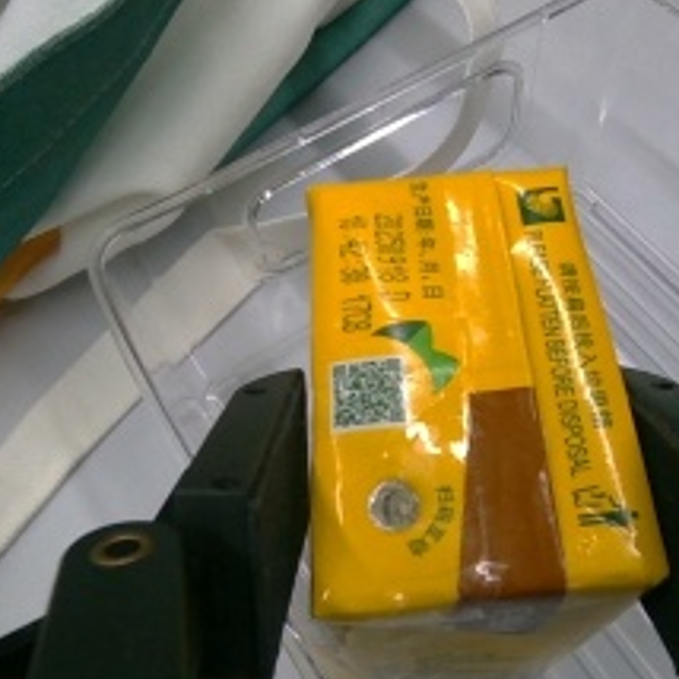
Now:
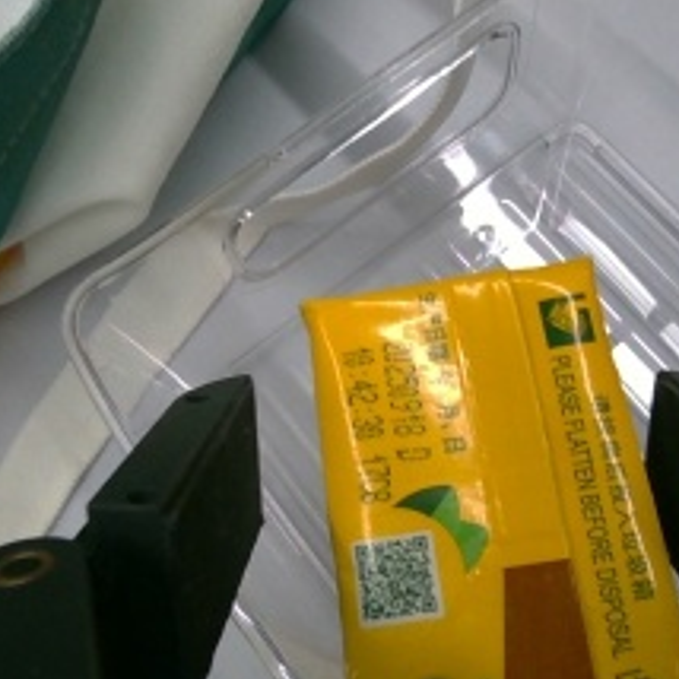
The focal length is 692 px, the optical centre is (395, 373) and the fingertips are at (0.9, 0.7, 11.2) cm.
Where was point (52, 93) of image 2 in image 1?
[112, 89]
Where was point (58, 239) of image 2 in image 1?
[94, 228]
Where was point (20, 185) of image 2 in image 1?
[70, 165]
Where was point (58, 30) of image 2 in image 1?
[127, 29]
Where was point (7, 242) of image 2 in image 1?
[46, 225]
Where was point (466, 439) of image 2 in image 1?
[443, 288]
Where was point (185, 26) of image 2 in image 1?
[235, 59]
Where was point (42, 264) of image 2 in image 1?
[76, 254]
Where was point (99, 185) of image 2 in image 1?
[139, 179]
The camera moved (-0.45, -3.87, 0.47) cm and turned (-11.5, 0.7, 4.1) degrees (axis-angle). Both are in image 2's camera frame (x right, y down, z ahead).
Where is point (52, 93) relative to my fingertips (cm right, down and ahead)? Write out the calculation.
Match in image 1: (112, 89)
Lens distortion: small
Corrected for the turn = (112, 89) rotated by (11.5, -0.7, -4.1) degrees = (43, -68)
Shift in y = -68 - 93 = -161 px
Pixels from centre = -68 - 373 = -441 px
Depth = (focal length * move down - pixels from centre * move ahead) / shift = (692 * (-3.87) - (-441) * 0.47) / (-161) = (-2678.04 - (-207.27)) / (-161) = -2470.77 / (-161) = 15.3 cm
Right of the camera ~ -7.7 cm
Down from the camera ~ -6.3 cm
From the fingertips = (right, down, depth) - fingertips = (-7.7, -6.3, 15.3) - (0.9, 0.7, 11.2) = (-8.6, -7.0, 4.1) cm
Between the fingers? no
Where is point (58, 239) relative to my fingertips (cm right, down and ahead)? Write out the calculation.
Match in image 1: (94, 228)
Lens distortion: small
Corrected for the turn = (94, 228) rotated by (11.5, -0.7, -4.1) degrees = (49, 98)
Shift in y = 98 - 239 = -141 px
Pixels from centre = 98 - 373 = -275 px
Depth = (focal length * move down - pixels from centre * move ahead) / shift = (692 * (-3.87) - (-275) * 0.47) / (-141) = (-2678.04 - (-129.25)) / (-141) = -2548.79 / (-141) = 18.1 cm
Right of the camera = (x - centre x) * depth / focal length = (58 - 395) * 18.1 / 692 = -8.8 cm
Down from the camera = (y - centre y) * depth / focal length = (239 - 373) * 18.1 / 692 = -3.5 cm
From the fingertips = (right, down, depth) - fingertips = (-8.8, -3.5, 18.1) - (0.9, 0.7, 11.2) = (-9.7, -4.2, 6.9) cm
Between the fingers? no
